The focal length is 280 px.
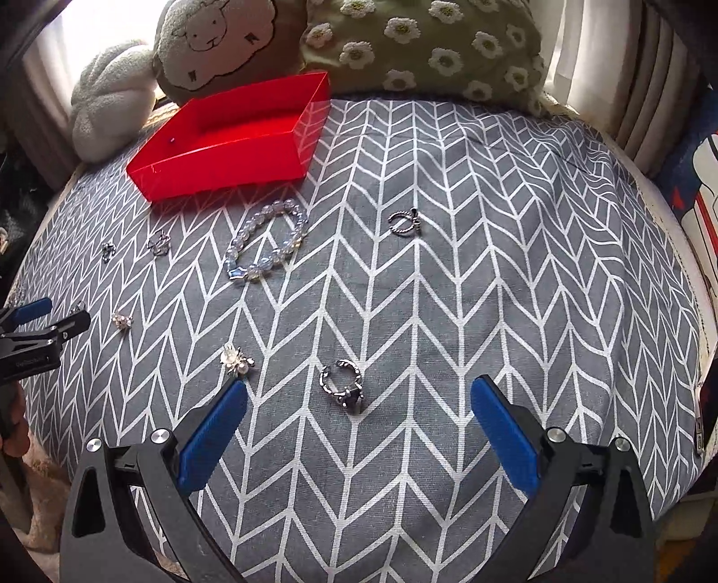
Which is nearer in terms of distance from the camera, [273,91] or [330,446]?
[330,446]

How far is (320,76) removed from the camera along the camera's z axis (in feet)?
0.864

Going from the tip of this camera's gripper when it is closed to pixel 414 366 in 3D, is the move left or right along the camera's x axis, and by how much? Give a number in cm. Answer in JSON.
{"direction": "right", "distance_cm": 3.1}

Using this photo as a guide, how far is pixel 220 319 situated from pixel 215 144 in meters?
0.265

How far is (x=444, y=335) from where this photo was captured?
15.5 centimetres

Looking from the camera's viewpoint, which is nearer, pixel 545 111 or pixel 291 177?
pixel 291 177

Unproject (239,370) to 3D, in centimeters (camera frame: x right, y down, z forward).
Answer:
(-6.8, 4.2, 14.6)

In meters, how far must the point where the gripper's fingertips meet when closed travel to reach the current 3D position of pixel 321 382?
0.024

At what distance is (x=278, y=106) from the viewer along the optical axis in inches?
11.80

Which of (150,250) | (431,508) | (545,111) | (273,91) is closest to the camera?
(431,508)

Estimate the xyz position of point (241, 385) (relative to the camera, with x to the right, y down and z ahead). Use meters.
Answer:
(-0.047, 0.035, 0.101)

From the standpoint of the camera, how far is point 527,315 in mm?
156

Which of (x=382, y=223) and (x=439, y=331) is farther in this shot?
(x=382, y=223)

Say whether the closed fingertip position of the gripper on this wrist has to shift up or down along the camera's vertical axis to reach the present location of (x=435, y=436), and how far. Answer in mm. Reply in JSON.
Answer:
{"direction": "down", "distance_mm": 36}

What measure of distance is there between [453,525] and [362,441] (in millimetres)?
71

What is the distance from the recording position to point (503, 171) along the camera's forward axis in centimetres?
22.6

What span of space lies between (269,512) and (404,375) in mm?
111

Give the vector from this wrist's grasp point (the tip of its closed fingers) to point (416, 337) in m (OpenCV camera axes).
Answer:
(0.033, -0.014, 0.027)

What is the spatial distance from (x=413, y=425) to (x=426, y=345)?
0.046 metres

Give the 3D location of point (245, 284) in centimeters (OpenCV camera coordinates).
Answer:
(-7.8, -1.0, 18.1)

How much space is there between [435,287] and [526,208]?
117 mm

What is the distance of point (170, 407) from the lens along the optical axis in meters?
0.141

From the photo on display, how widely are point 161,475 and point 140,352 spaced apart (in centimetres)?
16.2

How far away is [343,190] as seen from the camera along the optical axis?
0.215 m

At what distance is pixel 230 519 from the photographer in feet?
0.350

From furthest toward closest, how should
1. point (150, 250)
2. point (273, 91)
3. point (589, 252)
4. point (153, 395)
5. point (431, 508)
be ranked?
point (273, 91)
point (150, 250)
point (589, 252)
point (153, 395)
point (431, 508)

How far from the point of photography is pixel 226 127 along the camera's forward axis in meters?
0.307
